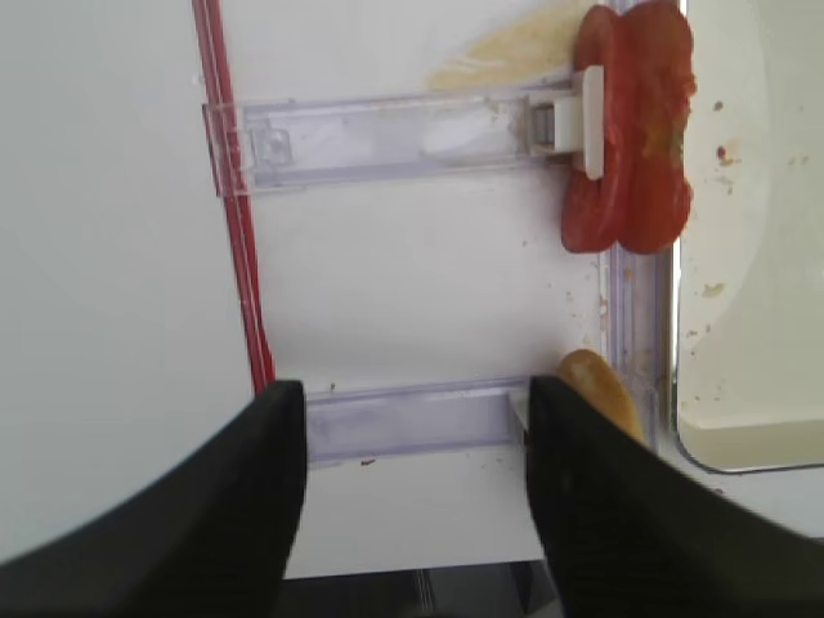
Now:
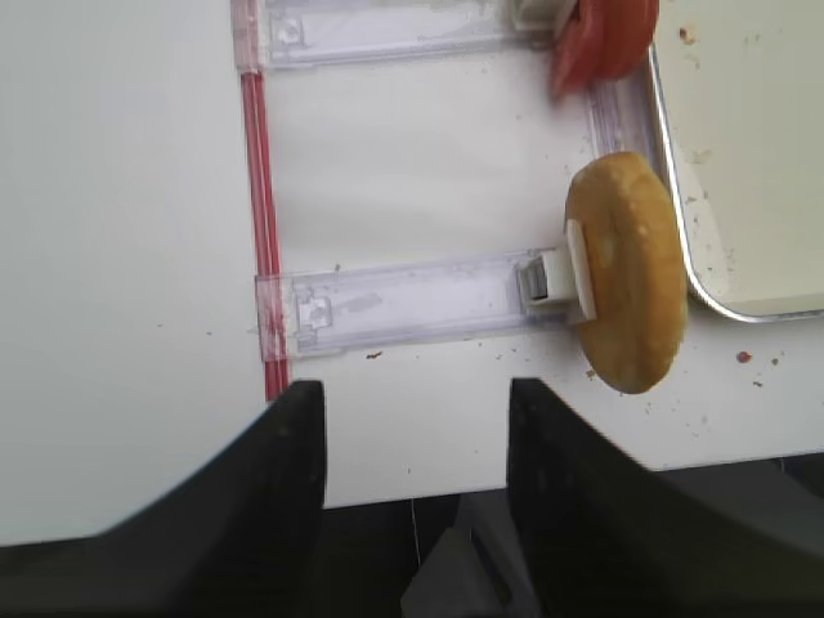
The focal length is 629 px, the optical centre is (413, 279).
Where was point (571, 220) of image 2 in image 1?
hidden
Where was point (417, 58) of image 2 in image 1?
[418, 176]
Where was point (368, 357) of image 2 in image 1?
[362, 463]
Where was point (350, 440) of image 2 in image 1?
[347, 528]
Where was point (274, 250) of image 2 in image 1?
[271, 372]
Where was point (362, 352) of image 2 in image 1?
[356, 459]
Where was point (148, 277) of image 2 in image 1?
[151, 394]
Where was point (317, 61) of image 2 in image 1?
[306, 177]
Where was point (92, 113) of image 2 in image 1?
[67, 234]
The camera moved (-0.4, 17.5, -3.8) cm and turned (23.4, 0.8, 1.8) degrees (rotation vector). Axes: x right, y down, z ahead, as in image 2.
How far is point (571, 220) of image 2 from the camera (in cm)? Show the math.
Match in image 1: hidden, so can't triangulate
Estimated depth: about 25.4 cm
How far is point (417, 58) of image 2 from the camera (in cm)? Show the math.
Match in image 1: (418, 176)
Lens distortion: small
Corrected for the turn = (418, 176) rotated by (-23.4, -0.8, -1.8) degrees = (410, 437)
Parallax in y = 437 - 58 = 379 px
Pixels from centre = 437 - 279 = 158 px
Depth = (focal length * move down - pixels from centre * move ahead) / parallax = (629 * 17.5 - 158 * (-3.8)) / 379 = (11007.5 - (-600.4)) / 379 = 11607.9 / 379 = 30.6 cm
